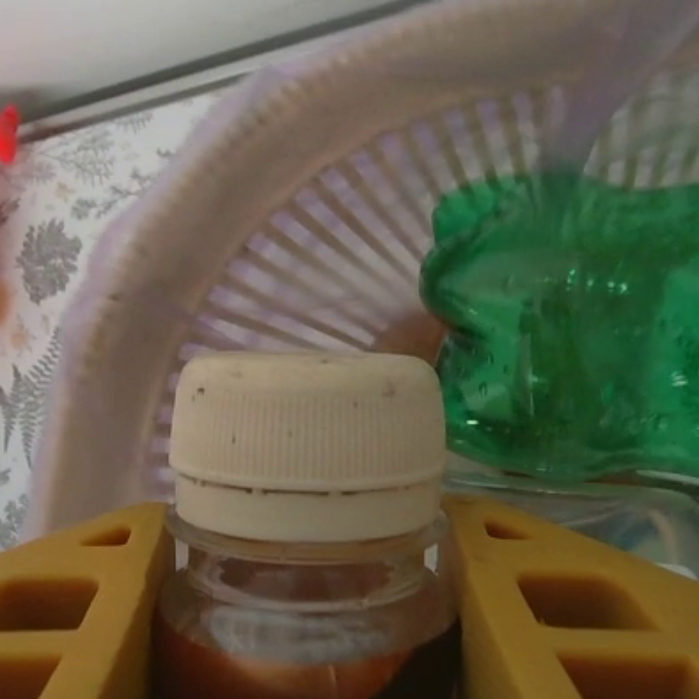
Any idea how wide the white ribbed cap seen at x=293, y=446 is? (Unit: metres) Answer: 0.019 metres
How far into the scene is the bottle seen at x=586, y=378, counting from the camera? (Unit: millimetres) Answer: 136 millimetres
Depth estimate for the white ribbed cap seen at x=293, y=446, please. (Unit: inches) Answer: 2.8 inches
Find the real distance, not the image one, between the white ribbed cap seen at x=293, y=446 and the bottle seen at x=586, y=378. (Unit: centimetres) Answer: 8.6 centimetres
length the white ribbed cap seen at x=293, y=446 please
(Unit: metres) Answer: 0.030 metres
